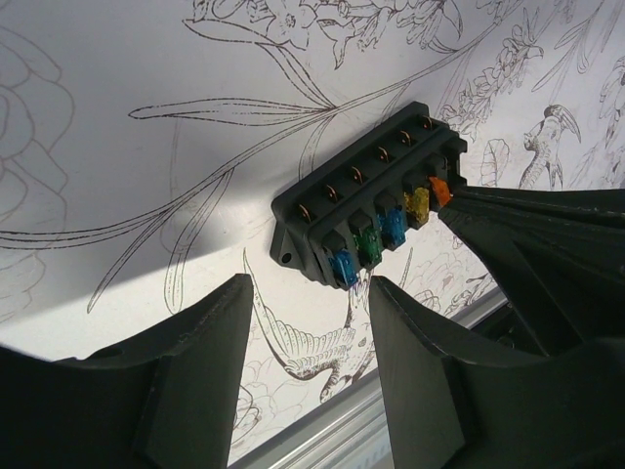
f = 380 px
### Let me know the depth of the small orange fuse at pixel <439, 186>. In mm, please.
177 mm

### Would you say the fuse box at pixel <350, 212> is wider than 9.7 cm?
no

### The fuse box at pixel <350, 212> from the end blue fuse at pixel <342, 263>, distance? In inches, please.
0.8 in

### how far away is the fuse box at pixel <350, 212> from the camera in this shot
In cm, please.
16.1 cm

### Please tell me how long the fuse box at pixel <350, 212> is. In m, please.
0.103 m

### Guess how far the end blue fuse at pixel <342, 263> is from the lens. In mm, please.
162 mm

